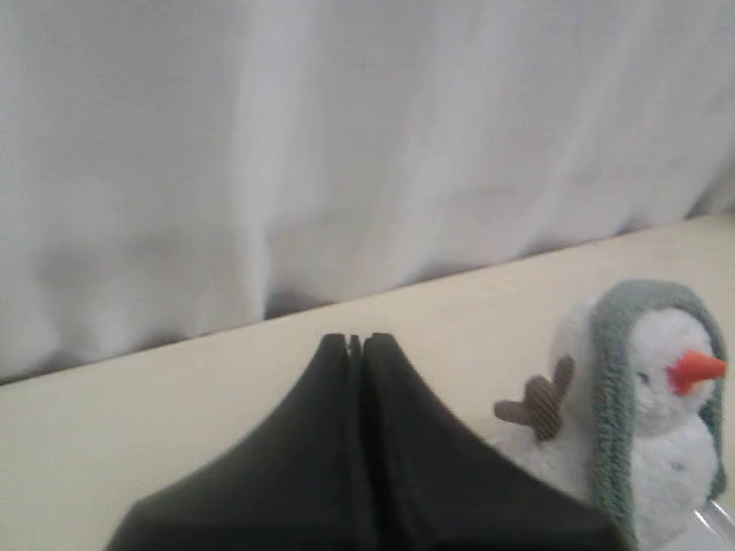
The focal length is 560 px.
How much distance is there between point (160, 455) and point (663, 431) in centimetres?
36.2

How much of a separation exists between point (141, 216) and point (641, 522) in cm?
39.8

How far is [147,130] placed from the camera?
0.378 meters

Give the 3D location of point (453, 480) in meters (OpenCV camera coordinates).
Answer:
(0.010, 0.026, 0.065)

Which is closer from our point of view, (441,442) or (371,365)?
(441,442)

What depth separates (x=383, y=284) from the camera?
0.619 metres

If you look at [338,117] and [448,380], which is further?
[448,380]

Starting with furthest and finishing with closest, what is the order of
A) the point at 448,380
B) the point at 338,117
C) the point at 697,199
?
the point at 697,199 → the point at 448,380 → the point at 338,117

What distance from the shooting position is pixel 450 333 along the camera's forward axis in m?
0.585

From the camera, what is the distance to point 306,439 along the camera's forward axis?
0.075 m

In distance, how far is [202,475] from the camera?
0.212 ft

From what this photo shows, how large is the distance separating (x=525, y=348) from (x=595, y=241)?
27.3cm

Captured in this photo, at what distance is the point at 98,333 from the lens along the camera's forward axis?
0.475 m

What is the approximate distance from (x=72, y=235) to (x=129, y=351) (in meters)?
0.144

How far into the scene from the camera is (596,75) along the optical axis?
1.853 feet

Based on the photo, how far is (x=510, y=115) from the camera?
0.542m

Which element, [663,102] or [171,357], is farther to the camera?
[663,102]

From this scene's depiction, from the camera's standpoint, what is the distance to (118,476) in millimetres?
420

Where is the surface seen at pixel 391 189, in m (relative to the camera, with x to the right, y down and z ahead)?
(0.024, -0.056, 0.528)

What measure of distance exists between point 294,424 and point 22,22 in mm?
321

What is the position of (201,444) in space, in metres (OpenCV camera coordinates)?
(-0.130, 0.155, 0.452)

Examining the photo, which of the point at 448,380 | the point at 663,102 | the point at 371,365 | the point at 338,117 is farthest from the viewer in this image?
the point at 663,102

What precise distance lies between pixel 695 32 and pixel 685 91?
80 mm
